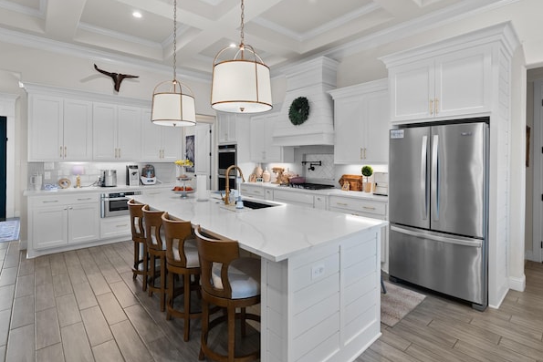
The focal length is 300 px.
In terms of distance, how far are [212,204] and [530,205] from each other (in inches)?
171

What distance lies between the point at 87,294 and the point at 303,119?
11.9ft

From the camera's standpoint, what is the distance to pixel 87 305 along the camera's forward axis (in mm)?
2890

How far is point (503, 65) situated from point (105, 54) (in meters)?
5.43

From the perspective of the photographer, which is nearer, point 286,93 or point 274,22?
point 274,22

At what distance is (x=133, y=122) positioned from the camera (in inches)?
212

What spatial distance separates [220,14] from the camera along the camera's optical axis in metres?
3.75

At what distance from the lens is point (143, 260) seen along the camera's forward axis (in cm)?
331

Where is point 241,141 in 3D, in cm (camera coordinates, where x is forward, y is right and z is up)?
(617, -61, 80)

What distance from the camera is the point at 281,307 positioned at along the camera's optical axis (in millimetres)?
1729

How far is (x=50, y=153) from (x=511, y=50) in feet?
19.8

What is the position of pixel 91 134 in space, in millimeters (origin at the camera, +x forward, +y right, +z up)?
(4971, -2938, 762)

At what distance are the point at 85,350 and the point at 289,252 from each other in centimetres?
179

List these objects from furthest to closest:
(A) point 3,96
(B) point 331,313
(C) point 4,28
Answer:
(A) point 3,96, (C) point 4,28, (B) point 331,313

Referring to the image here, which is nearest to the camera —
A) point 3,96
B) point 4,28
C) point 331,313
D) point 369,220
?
point 331,313

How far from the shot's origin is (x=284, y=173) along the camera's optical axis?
225 inches

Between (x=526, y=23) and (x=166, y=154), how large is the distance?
18.0ft

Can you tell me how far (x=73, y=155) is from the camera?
190 inches

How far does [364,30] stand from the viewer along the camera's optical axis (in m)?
4.09

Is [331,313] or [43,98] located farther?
[43,98]

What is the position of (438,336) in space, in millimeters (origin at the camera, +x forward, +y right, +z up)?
(2434, 1328, -1233)

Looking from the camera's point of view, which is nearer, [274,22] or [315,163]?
[274,22]

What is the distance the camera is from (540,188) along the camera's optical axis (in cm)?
415
